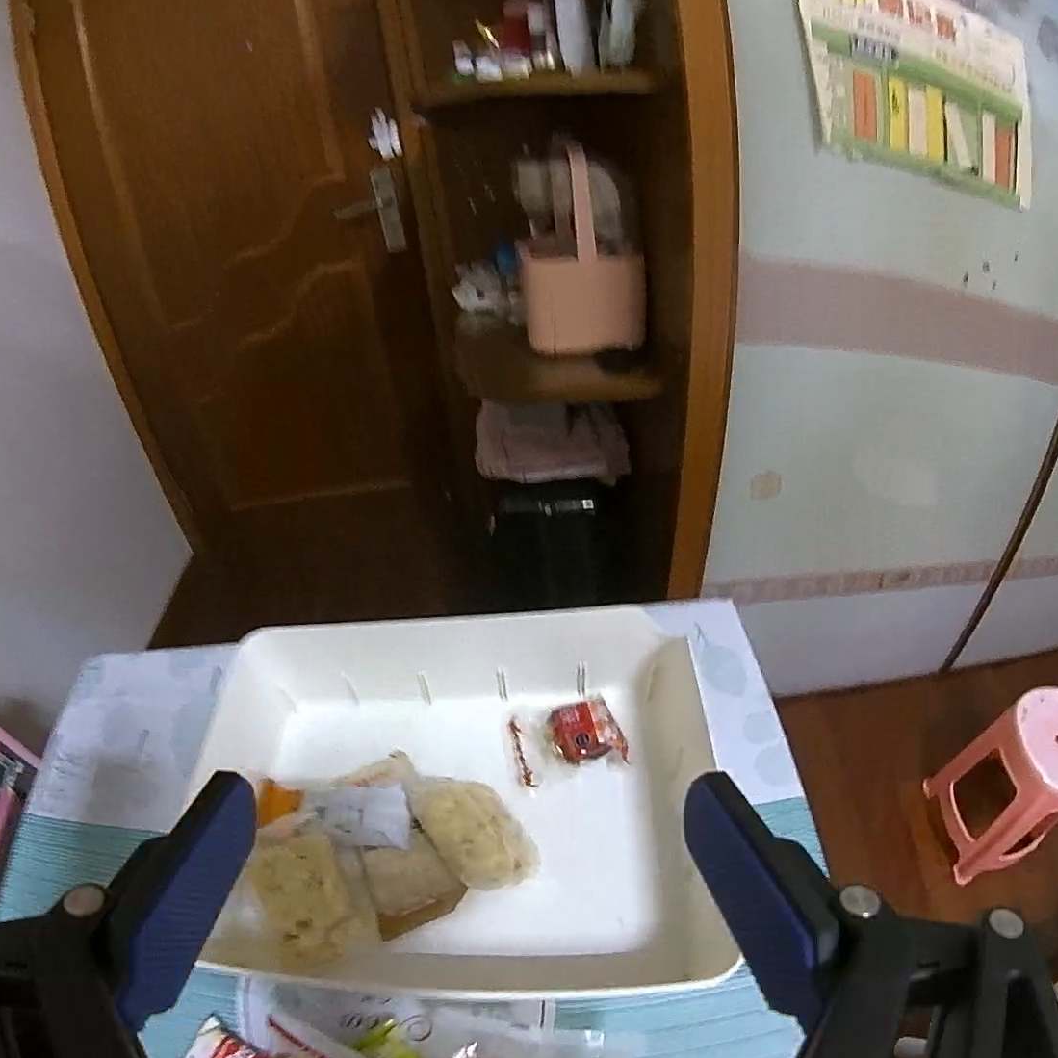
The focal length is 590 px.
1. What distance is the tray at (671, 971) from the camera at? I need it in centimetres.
28.5cm
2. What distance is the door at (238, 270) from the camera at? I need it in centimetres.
109.9cm
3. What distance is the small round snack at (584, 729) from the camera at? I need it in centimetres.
38.7cm
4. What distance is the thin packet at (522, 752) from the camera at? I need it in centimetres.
41.4cm
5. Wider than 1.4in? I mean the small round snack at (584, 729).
yes
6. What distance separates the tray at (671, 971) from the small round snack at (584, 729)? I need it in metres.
0.172m
